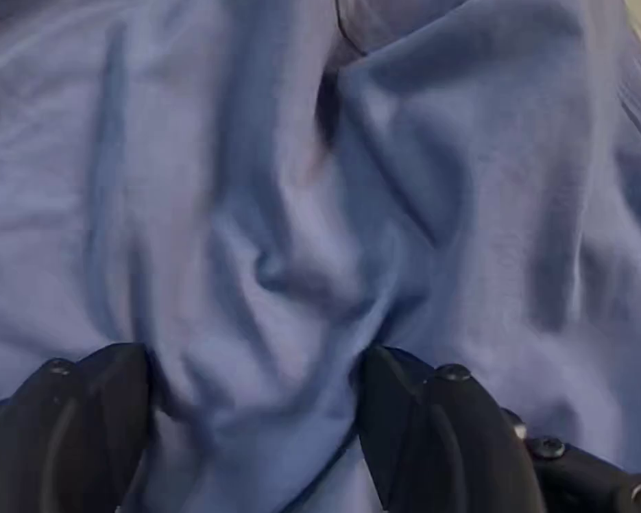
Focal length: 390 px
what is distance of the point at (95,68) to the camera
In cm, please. About 14.2 cm
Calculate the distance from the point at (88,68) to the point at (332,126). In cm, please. About 11.9 cm
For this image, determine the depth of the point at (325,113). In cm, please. About 16.6 cm
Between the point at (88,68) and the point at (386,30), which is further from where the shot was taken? The point at (386,30)
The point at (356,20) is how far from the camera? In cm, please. About 17.0 cm
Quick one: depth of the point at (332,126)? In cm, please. About 16.6 cm
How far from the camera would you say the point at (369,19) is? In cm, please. About 17.4 cm
